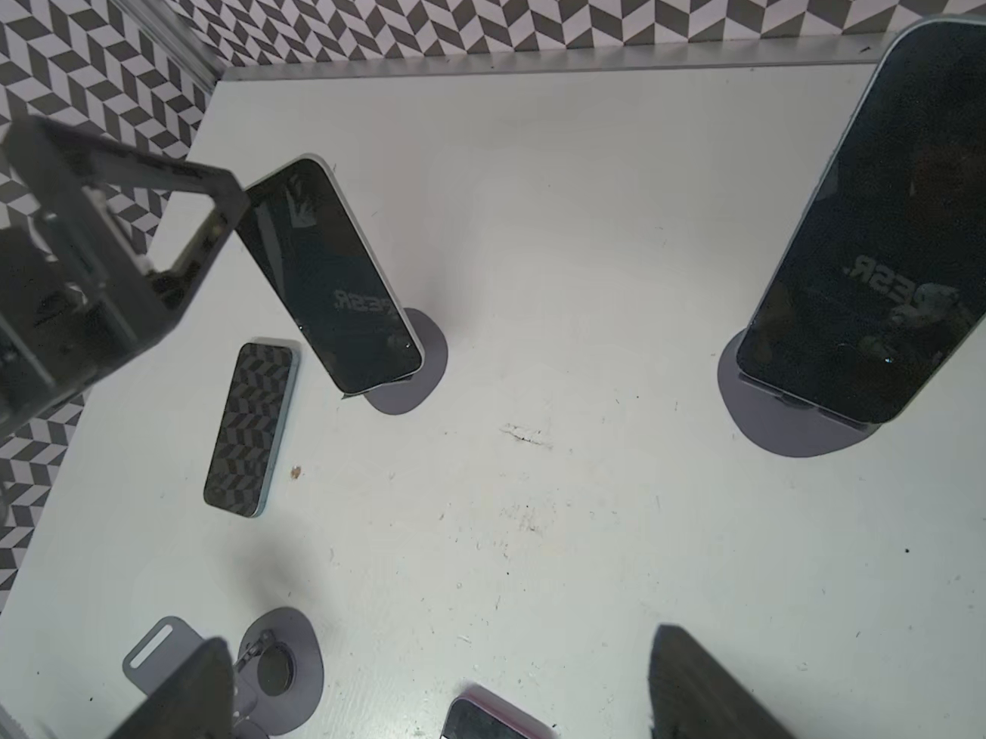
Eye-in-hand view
[request] Is the dark phone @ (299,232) narrow enough for a parallel gripper with a 3.2 centimeters stroke?
[reply] No.
[request] Quick one: in the image, is the dark phone right of the grey stand @ (792,430) or left of it?
[reply] left
[request] Relative to the photo, should the dark phone be pushed down or up so it arrives at the grey stand @ (792,430)?
[reply] down
